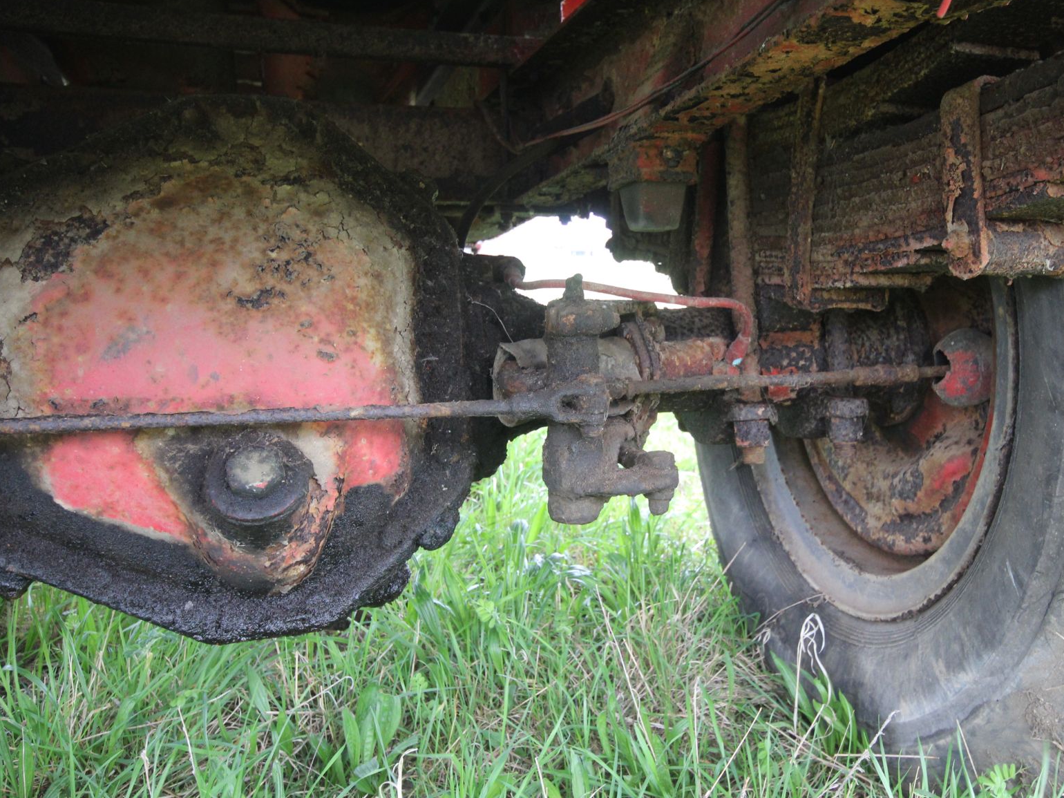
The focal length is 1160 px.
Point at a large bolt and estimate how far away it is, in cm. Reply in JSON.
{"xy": [255, 488], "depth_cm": 104.7}
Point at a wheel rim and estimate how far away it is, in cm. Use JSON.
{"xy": [900, 480], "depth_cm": 145.1}
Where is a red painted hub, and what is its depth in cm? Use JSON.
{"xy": [926, 443], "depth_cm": 146.3}
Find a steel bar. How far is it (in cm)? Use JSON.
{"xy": [786, 381], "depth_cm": 130.8}
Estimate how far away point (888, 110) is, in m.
1.17
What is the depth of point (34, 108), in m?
1.27
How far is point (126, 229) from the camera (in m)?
1.08
